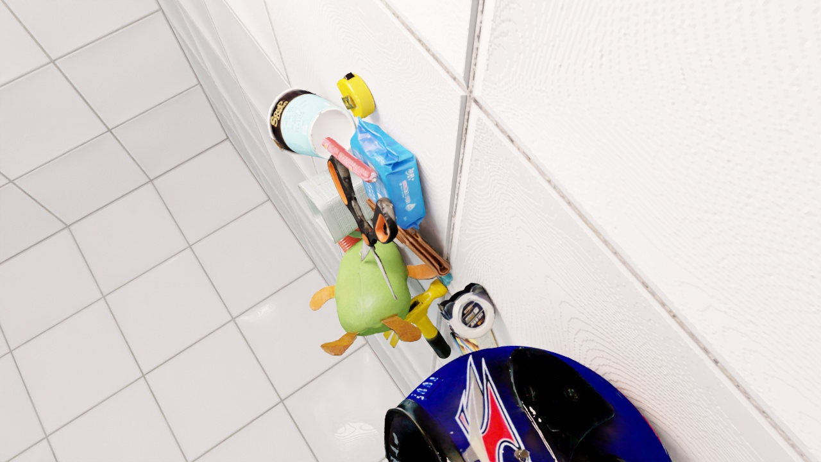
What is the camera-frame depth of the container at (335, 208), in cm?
96.8
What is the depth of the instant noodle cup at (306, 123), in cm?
90.8
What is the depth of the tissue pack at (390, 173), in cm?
77.0
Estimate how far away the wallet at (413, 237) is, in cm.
87.1
